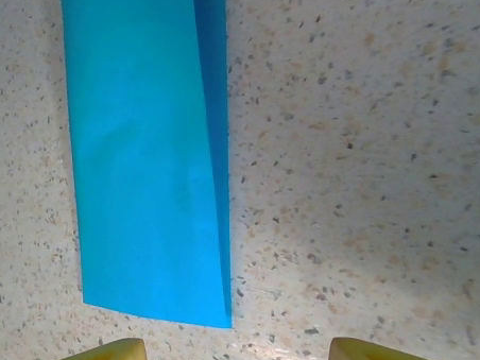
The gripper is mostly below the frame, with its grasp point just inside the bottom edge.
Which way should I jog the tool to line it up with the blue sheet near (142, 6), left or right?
Left.
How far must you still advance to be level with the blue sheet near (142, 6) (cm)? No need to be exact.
Around 14 cm.
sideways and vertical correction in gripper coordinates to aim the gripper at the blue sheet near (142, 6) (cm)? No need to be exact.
4 cm to the left and 7 cm up.
